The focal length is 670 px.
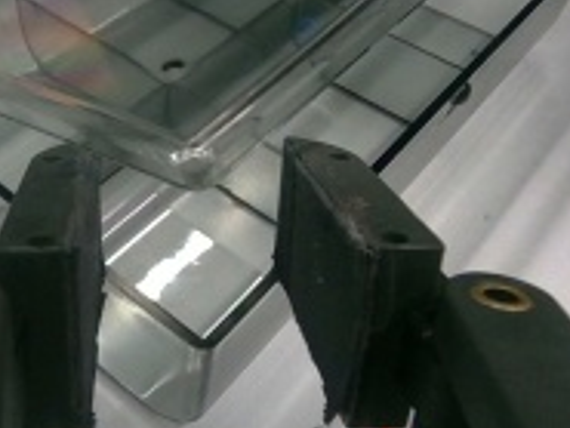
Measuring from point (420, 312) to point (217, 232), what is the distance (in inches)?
4.05

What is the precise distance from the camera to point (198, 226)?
0.176 meters

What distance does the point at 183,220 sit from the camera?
176mm

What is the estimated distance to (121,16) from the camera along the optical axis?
227 millimetres

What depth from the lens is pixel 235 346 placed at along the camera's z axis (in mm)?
122

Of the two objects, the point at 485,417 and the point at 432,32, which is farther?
the point at 432,32

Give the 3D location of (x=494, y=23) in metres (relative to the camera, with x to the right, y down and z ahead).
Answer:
(0.071, -0.066, 0.253)

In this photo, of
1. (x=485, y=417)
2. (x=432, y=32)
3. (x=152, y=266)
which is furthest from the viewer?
(x=432, y=32)

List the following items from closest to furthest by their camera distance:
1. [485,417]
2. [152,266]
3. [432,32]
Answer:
[485,417], [152,266], [432,32]

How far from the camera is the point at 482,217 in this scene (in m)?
0.196

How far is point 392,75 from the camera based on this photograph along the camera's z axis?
229 millimetres

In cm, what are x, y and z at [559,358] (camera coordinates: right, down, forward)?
(2.4, 1.3, 6.6)

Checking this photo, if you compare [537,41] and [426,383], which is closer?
[426,383]

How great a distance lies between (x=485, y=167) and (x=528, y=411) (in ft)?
0.516

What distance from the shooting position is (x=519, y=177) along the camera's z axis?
208 millimetres

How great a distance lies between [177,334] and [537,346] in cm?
5.9

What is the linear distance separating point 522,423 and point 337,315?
30mm

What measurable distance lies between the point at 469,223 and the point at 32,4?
13.9 centimetres

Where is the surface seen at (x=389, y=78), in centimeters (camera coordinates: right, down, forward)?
(3.2, -4.3, 22.7)

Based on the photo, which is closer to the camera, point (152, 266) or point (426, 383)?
point (426, 383)

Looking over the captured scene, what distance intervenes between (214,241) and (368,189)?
8.8 cm

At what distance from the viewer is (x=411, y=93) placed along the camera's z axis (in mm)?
225

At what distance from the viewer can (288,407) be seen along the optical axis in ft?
0.489
